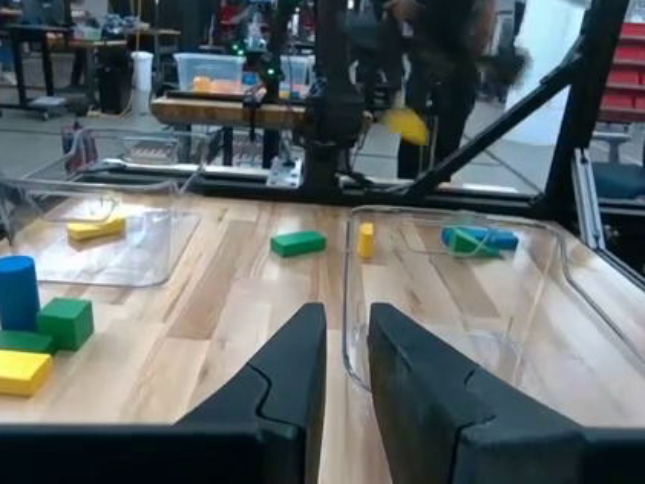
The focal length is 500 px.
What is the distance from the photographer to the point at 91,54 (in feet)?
14.38

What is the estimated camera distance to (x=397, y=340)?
0.09m

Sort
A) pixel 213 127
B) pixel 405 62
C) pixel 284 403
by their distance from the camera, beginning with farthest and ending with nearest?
1. pixel 213 127
2. pixel 405 62
3. pixel 284 403

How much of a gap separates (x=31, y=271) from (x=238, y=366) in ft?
0.57

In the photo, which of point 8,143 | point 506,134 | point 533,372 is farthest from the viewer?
point 8,143

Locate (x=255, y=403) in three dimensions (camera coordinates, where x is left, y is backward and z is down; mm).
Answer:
(9, -62, 20)

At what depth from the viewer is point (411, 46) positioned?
485 mm

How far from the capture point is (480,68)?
47.4 centimetres

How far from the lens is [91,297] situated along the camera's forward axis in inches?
17.57

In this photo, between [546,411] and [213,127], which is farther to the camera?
[213,127]

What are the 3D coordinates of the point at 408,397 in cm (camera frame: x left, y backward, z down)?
(-1.3, -7.8, 2.4)

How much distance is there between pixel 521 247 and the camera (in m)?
0.64

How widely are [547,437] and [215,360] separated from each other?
1.162 ft

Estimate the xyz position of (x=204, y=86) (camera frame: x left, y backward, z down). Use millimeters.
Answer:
(461, -1918, -606)

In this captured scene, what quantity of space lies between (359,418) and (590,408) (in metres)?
0.17

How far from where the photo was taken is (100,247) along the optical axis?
542 mm

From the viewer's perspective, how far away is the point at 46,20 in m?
4.03

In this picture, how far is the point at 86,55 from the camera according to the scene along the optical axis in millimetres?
4393

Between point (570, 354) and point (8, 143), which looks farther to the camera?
point (8, 143)

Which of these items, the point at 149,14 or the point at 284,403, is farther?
the point at 149,14

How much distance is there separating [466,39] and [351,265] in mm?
255

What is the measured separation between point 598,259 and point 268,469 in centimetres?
68.2

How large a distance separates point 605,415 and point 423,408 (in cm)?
35.2
